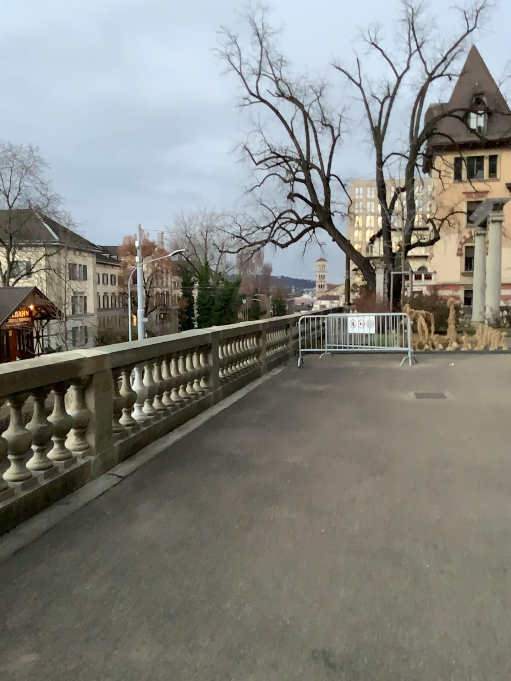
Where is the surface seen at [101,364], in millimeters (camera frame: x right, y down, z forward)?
(-1310, 269, 4816)

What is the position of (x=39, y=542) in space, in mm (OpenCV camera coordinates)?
(-1344, 1314, 3529)

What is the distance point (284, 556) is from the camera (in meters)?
3.28

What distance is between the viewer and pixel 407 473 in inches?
182

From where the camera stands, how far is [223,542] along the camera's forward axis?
3494 mm

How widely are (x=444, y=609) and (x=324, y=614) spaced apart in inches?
22.3

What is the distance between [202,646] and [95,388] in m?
2.77

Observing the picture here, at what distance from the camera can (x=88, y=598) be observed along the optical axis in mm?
2877

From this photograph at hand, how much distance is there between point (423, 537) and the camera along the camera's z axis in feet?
11.3

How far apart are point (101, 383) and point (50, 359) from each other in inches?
33.4

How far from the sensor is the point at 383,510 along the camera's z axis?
3885mm

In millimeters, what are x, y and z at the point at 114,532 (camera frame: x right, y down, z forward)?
(-916, 1304, 3688)

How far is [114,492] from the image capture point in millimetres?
4426

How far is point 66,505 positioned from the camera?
4.12m

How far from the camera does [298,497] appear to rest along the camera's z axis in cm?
422

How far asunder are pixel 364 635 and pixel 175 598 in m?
0.96
